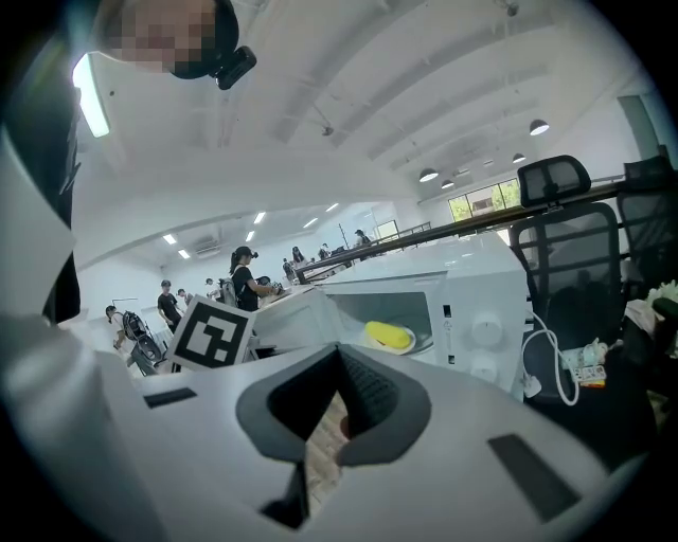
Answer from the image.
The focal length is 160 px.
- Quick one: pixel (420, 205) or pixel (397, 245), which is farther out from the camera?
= pixel (420, 205)
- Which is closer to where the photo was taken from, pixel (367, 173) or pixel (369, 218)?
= pixel (367, 173)
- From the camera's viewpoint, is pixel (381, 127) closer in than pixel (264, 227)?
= yes
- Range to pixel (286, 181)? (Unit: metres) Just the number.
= 2.79
